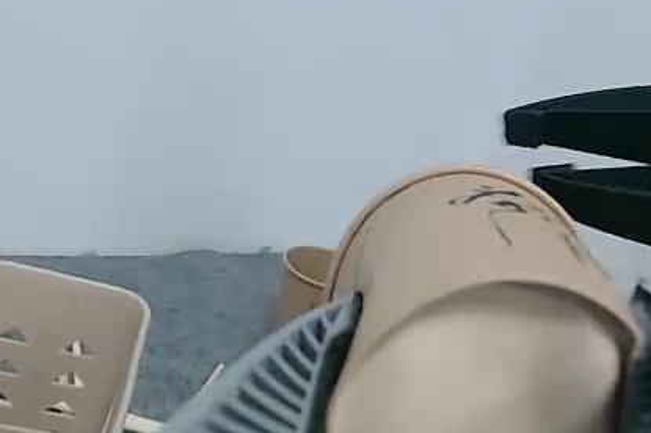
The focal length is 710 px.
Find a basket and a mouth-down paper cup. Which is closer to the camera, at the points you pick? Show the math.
Basket: pixel (40, 347), depth: about 42.6 cm
Mouth-down paper cup: pixel (496, 339), depth: about 9.7 cm
Comparison: 9.7 < 42.6
Answer: mouth-down paper cup
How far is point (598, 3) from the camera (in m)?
0.816
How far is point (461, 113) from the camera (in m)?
0.822
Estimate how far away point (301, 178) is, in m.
0.766
